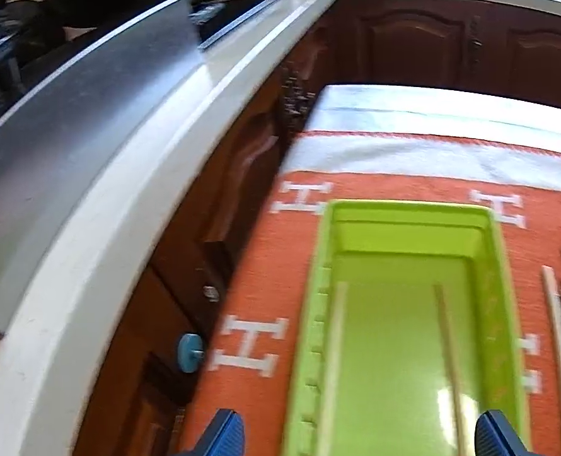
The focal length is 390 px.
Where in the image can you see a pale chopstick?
[331, 381]

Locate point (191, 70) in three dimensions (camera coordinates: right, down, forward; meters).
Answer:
(-0.102, -0.176, 0.398)

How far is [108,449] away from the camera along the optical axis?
0.731ft

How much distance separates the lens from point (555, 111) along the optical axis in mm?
427

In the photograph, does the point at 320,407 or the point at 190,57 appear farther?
the point at 190,57

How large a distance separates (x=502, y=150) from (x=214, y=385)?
359 mm

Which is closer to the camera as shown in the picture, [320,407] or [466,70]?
[320,407]

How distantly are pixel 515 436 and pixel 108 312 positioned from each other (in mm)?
215

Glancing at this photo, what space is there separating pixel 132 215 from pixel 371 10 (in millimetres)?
836

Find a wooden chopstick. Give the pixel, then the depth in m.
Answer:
(459, 412), 0.191 m

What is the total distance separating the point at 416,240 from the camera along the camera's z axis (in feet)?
0.898

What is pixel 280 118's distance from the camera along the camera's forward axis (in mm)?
570

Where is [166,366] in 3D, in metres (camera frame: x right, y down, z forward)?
(-0.101, 0.111, 0.305)

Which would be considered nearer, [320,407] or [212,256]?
[320,407]

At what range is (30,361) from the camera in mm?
169

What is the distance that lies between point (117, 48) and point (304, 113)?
40.2 centimetres

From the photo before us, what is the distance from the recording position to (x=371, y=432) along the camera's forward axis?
19.5cm

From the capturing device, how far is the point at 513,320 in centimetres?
18.0

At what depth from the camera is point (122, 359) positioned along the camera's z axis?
0.830 ft
